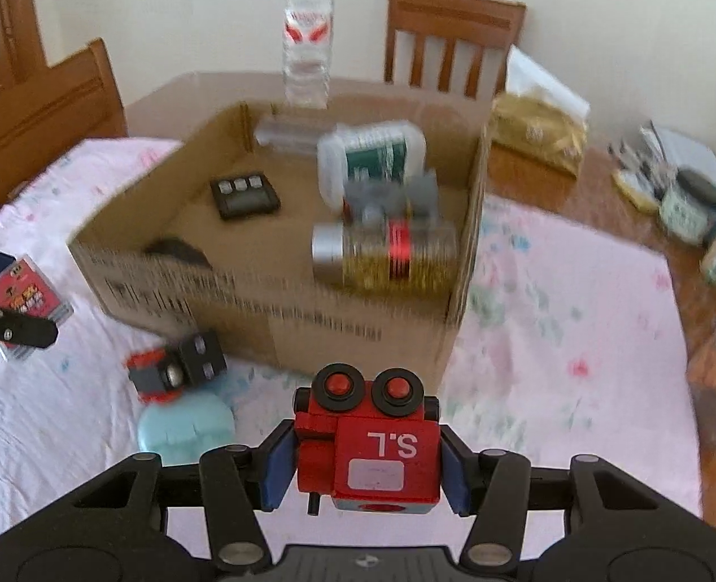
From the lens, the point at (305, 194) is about 37.2 centimetres away.
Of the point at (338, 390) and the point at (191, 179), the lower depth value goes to the point at (338, 390).
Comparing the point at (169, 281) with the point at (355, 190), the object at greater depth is the point at (355, 190).
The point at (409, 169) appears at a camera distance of 34.6 centimetres.
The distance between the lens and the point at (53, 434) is 21.7 centimetres.
